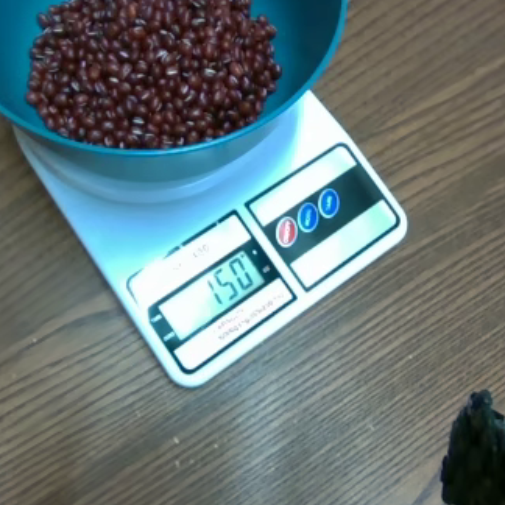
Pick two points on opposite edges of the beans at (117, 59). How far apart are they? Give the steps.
Physical size ≈ 12.4 cm
Endpoints: (30, 59), (275, 59)
Apparent size = 275 - 30 = 245 px
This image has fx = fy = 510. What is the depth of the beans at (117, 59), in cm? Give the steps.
Distance = focal length * physical size / apparent size = 510 * 12.4 / 245 = 25.8 cm
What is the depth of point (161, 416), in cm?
25.0
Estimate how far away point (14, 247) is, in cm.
27.2
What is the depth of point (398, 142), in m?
0.305
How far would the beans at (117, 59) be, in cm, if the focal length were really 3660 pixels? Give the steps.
Distance = focal length * physical size / apparent size = 3660 * 12.4 / 245 = 185.2 cm
